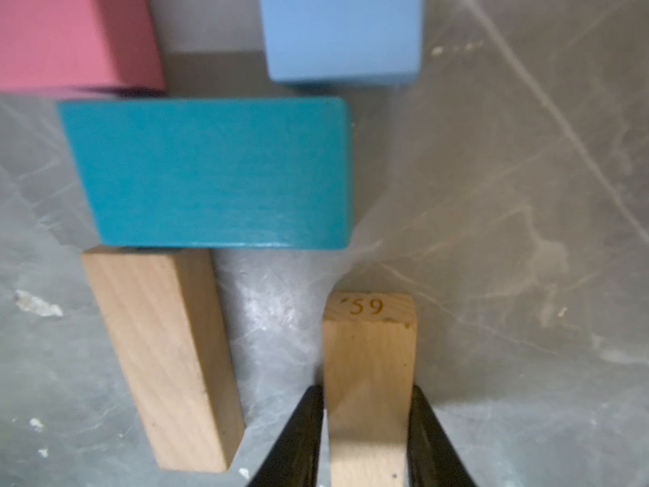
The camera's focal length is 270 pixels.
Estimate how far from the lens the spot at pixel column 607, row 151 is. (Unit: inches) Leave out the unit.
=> 2.3
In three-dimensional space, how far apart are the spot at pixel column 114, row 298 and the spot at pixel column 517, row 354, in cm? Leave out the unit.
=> 11.6
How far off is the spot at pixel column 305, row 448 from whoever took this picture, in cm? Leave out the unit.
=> 7.3
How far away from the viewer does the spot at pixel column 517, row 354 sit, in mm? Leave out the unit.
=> 79
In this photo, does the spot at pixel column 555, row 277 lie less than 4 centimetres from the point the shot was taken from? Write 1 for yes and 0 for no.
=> 0
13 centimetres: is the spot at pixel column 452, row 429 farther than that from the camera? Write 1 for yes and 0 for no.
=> 0
